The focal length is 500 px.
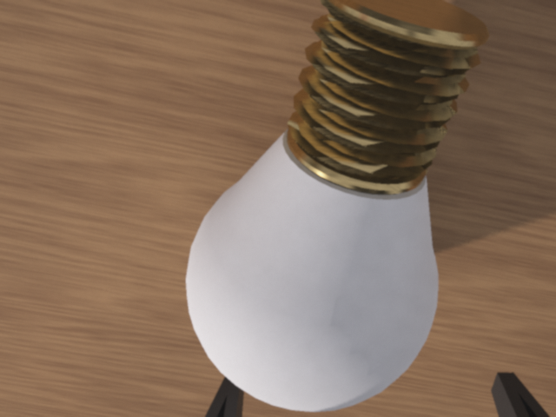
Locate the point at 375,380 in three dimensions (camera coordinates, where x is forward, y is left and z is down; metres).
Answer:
(0.087, -0.017, 0.030)

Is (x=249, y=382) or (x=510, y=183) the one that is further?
(x=510, y=183)

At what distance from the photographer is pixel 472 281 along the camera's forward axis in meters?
0.137

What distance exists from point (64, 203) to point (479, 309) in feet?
0.387

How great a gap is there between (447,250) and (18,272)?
12.1 cm

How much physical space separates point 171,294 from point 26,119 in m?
0.061

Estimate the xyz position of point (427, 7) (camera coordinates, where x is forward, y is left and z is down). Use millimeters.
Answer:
(73, -22, -30)

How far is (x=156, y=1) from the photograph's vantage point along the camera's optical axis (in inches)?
3.91

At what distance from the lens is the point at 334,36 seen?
69mm

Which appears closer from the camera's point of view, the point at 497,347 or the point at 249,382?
the point at 249,382

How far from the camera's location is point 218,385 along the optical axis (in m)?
0.172

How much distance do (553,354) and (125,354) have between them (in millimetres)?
136

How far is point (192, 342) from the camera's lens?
0.159 m

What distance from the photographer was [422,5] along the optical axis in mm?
73

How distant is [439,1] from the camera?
7.8 cm

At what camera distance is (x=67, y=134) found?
0.118 m
